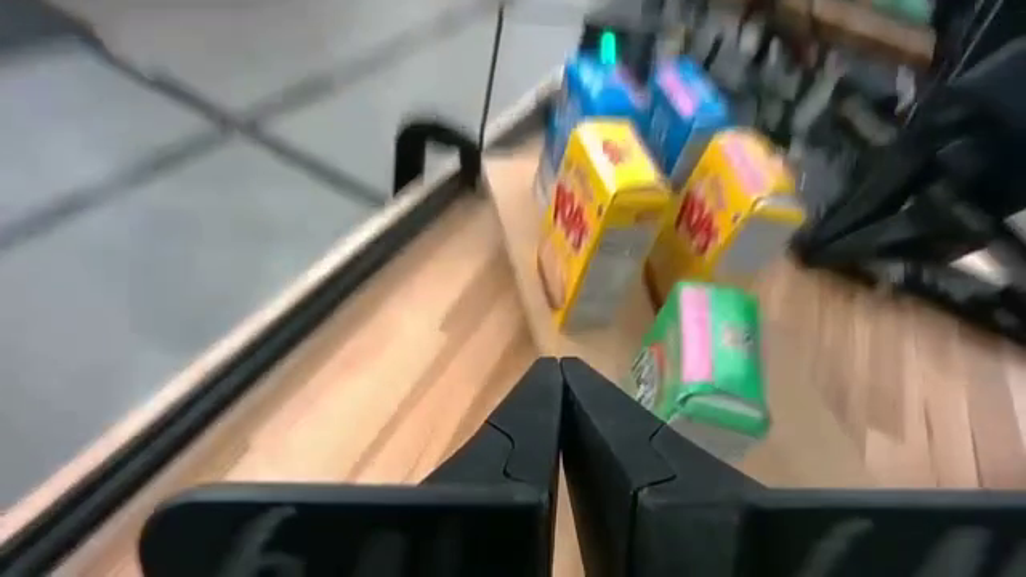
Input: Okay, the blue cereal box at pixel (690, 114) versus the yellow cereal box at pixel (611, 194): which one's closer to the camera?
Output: yellow cereal box
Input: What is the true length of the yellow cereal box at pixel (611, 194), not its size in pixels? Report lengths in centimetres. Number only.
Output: 14.0
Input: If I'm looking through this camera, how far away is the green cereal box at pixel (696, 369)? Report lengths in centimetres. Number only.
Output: 22.3
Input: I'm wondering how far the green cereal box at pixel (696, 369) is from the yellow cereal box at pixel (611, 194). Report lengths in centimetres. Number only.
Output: 11.1
